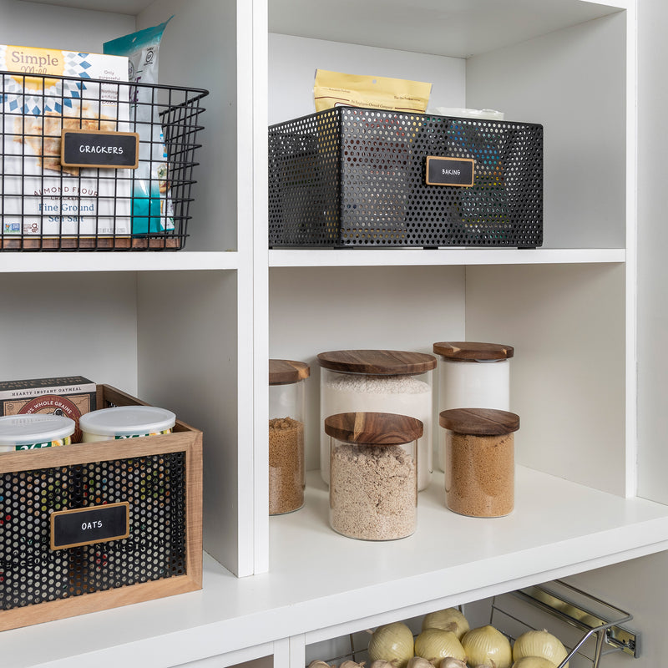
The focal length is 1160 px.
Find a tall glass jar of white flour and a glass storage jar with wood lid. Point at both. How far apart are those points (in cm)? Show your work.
Tall glass jar of white flour: pixel (378, 393), depth ≈ 135.0 cm
Glass storage jar with wood lid: pixel (285, 436), depth ≈ 129.9 cm
Difference across the image ≈ 11.5 cm
Depth difference = 135.0 - 129.9 = 5.1 cm
Total distance = sqrt(difference across the image^2 + depth difference^2) = sqrt(11.5^2 + 5.1^2) = 12.6 cm
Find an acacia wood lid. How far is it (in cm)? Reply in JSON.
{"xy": [377, 361], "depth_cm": 136.5}
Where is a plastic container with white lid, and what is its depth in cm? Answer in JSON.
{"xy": [125, 422], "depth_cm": 108.5}
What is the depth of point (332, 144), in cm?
119.4
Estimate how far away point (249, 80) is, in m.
1.089
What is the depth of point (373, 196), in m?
1.199
